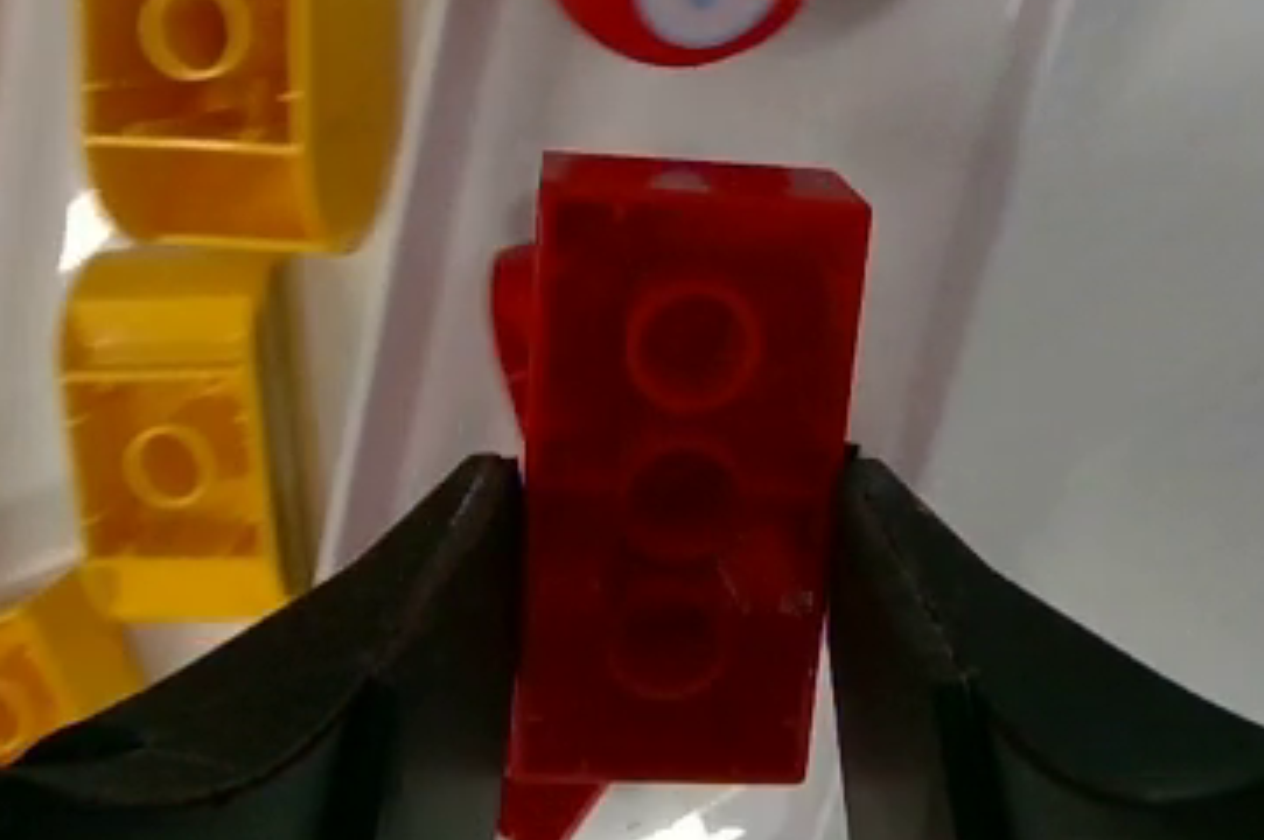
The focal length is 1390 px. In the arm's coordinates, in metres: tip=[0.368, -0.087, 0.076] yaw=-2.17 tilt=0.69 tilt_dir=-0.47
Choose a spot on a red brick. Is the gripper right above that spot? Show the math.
Red brick: at (688, 407)
Where the gripper would land: (671, 488)
Offset right in the image ≈ 0.004 m
Offset up in the image ≈ 0.012 m
Image right, in the arm's axes = (cos(yaw), sin(yaw)) = (cos(-2.17), sin(-2.17)) = (-0.564, -0.826)
Image up, in the arm's axes = (-sin(yaw), cos(yaw)) = (0.826, -0.564)
Move = offset right × image right + offset up × image up = 0.004 × (-0.564, -0.826) + 0.012 × (0.826, -0.564) = (0.008, -0.010) m
Target = tip + move = (0.368, -0.087) + (0.008, -0.010) = (0.376, -0.097) m
Length of the move = √(0.008² + (-0.010)²) = 0.013 m
Lined up (within 0.02 m)? 0.013 < 0.02, so yes
